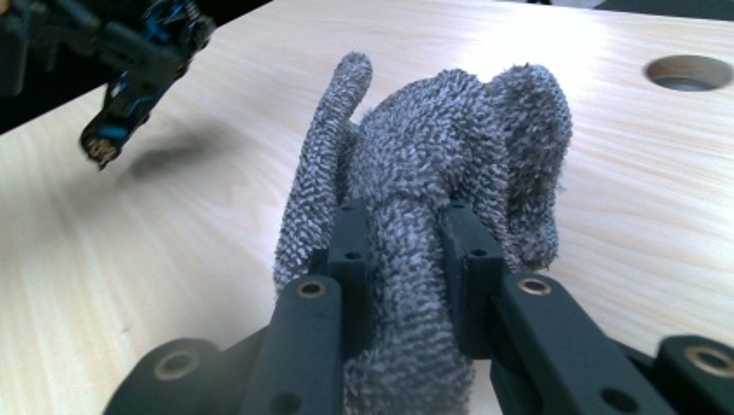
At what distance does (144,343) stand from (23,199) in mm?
238

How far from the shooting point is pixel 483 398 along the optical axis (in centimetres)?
13.5

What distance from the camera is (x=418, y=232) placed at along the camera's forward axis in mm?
86

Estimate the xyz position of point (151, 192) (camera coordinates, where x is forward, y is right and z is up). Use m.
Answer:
(0.290, -0.167, 0.011)

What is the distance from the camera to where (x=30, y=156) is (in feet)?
1.26

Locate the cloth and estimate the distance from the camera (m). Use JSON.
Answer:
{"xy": [450, 130], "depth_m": 0.097}

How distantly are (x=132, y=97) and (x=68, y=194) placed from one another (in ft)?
0.44

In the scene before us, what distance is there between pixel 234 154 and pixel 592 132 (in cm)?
25.6

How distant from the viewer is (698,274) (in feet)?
0.52

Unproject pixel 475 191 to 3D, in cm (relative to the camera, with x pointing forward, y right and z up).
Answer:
(9.5, 2.7, 0.4)

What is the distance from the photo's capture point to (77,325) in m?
0.21

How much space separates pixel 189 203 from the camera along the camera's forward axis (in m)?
0.27

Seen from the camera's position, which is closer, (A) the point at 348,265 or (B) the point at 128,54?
(A) the point at 348,265

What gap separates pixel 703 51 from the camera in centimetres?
26.6

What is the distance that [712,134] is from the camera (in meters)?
0.21

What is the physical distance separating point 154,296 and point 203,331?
46 millimetres

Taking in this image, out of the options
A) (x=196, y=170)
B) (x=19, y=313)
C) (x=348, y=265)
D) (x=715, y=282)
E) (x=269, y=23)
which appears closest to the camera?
(x=348, y=265)

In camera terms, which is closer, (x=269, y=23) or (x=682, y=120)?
(x=682, y=120)
